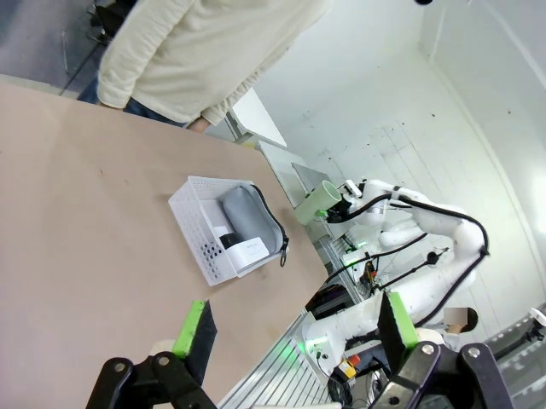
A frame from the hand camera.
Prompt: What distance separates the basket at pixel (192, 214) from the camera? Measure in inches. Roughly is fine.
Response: Maybe 23 in.

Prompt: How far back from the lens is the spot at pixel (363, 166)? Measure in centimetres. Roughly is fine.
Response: Its depth is about 356 cm.

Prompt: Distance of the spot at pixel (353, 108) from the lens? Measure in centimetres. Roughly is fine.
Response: 355 cm from the camera.

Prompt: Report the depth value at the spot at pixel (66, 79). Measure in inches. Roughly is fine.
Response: That's 51 in.

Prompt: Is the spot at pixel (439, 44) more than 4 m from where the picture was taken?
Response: No.

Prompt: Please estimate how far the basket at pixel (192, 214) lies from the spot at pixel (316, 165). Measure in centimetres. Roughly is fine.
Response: Around 336 cm, point to point.

